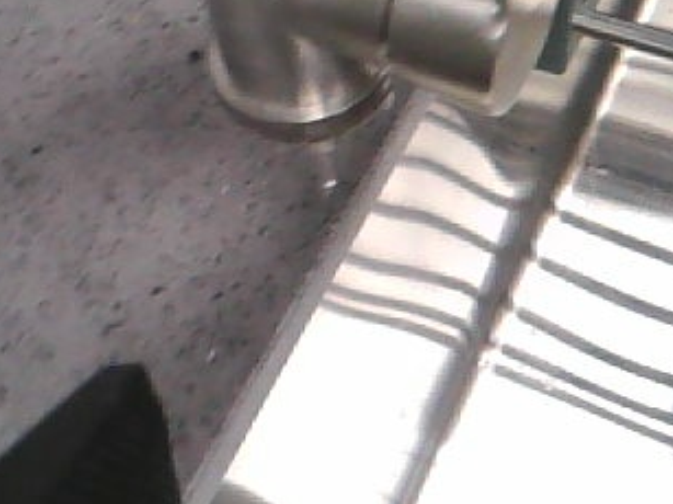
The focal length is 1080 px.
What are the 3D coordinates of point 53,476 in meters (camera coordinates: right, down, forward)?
(-0.023, 0.018, 0.094)

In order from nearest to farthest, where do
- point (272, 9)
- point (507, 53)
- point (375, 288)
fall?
point (507, 53) < point (272, 9) < point (375, 288)

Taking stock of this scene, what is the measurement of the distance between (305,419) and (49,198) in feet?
0.285

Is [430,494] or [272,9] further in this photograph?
[430,494]

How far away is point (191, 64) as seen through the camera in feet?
0.998

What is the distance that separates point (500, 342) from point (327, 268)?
0.211 m

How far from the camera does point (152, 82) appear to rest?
0.301 meters

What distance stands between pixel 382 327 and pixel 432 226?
0.034 meters

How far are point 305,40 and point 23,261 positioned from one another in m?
0.089

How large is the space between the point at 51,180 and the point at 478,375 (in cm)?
23.3

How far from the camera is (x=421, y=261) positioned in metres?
0.296

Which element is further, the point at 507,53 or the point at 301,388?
the point at 301,388

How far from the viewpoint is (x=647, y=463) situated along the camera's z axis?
453mm

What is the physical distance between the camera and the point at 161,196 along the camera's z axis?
0.932 ft

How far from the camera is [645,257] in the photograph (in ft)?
1.606

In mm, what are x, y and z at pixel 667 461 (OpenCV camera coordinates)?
(137, 87, 454)

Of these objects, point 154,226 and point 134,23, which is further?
point 134,23

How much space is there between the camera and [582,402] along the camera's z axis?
464 mm

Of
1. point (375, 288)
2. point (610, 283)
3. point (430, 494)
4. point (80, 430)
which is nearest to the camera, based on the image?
point (80, 430)

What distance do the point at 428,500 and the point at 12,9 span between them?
25.0cm

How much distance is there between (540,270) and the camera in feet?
1.585

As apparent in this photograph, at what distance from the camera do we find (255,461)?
260mm

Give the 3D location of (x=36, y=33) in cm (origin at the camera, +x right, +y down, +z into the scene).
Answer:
(-8.5, -6.2, 31.0)
